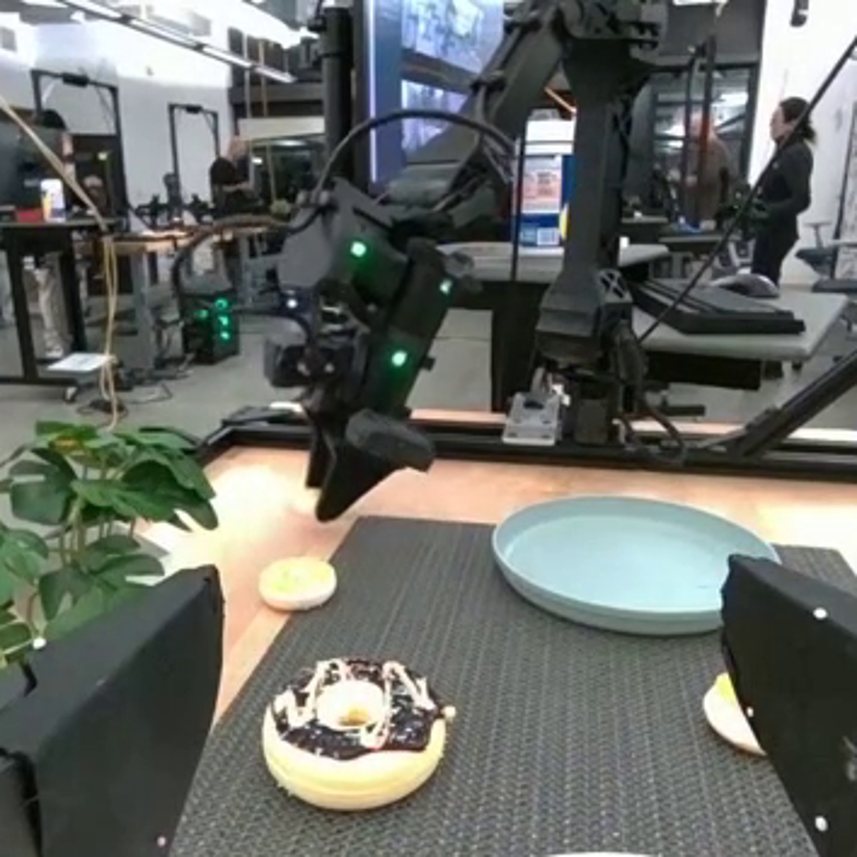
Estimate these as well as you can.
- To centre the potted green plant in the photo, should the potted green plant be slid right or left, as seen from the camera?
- Right
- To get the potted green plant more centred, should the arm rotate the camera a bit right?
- No
